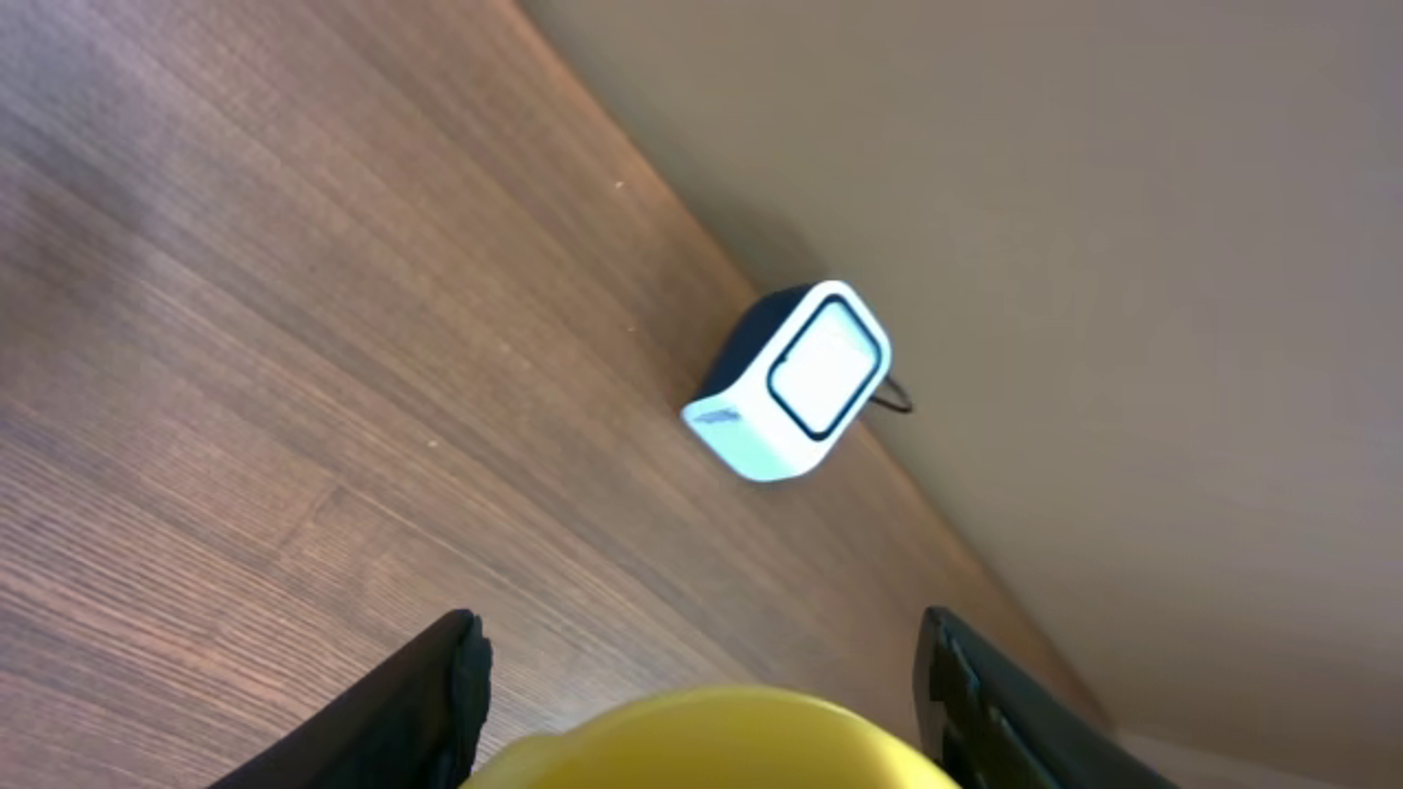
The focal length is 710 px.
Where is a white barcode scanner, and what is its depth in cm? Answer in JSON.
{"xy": [801, 364], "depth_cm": 45.9}
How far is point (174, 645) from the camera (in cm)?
29.4
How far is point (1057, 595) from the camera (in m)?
0.722
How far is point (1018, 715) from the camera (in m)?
0.066
